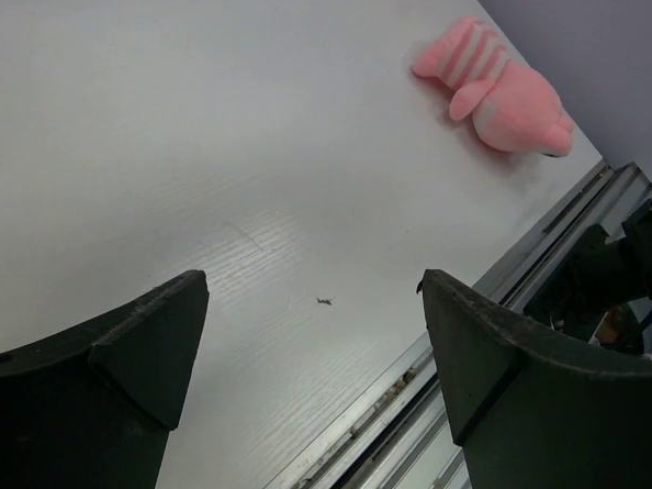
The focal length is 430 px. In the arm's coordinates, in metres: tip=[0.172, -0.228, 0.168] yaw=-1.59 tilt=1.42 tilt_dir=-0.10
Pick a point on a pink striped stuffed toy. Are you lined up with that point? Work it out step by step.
Pink striped stuffed toy: at (515, 107)
Going straight down, the gripper lands at: (216, 368)
Offset right in the image ≈ 0.265 m
Offset up in the image ≈ 0.275 m
Image right, in the arm's axes = (cos(yaw), sin(yaw)) = (cos(-1.59), sin(-1.59)) = (-0.019, -1.000)
Image up, in the arm's axes = (-sin(yaw), cos(yaw)) = (1.000, -0.019)
Move = offset right · image right + offset up · image up = 0.265 · (-0.019, -1.000) + 0.275 · (1.000, -0.019) = (0.270, -0.270) m
Target = tip + move = (0.172, -0.228) + (0.270, -0.270) = (0.442, -0.498) m
Length of the move = √(0.270² + (-0.270)²) = 0.382 m
Lined up (within 0.02 m)? 0.382 ≥ 0.02, so no
